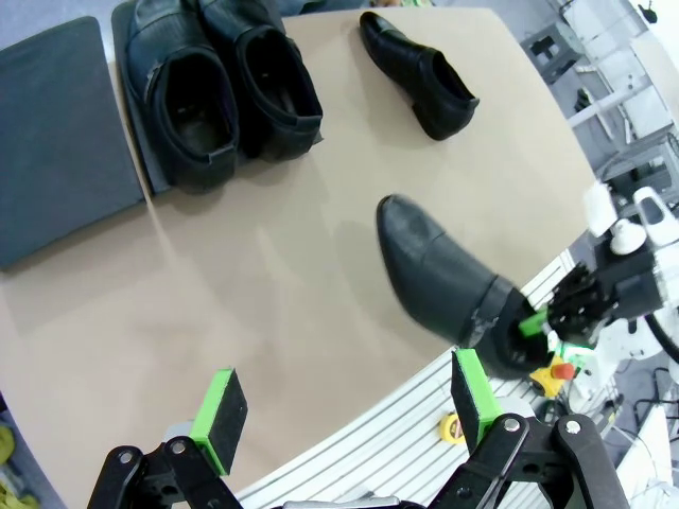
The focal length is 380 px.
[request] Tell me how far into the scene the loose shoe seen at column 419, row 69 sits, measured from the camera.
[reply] 53.5 centimetres.
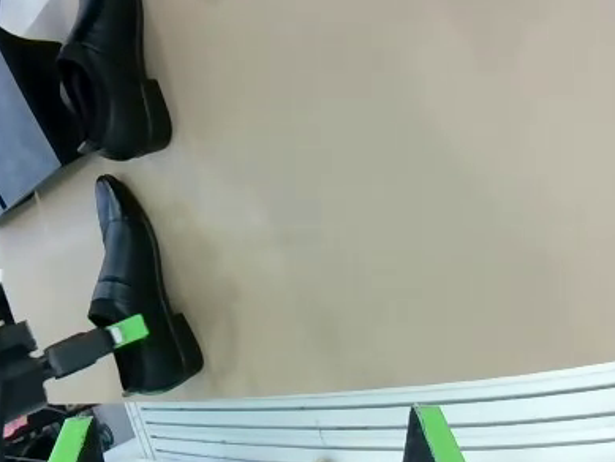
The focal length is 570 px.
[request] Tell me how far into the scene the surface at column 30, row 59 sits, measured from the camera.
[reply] 66.0 centimetres.
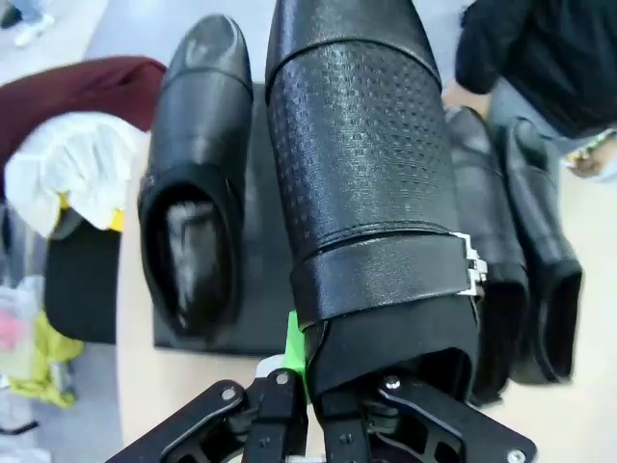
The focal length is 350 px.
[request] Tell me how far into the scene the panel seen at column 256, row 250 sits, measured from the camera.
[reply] 30.8 centimetres.
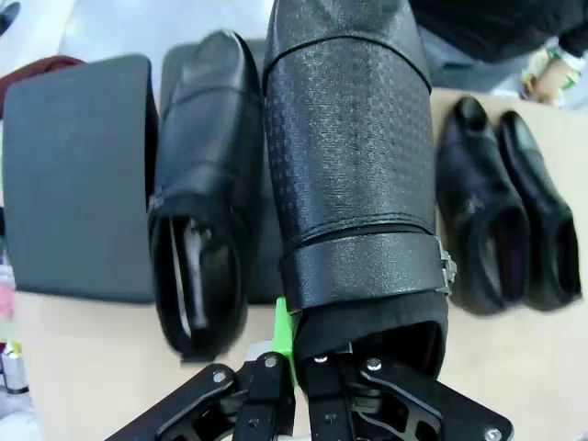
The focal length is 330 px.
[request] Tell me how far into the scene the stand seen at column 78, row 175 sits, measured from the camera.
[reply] 28.8 centimetres.
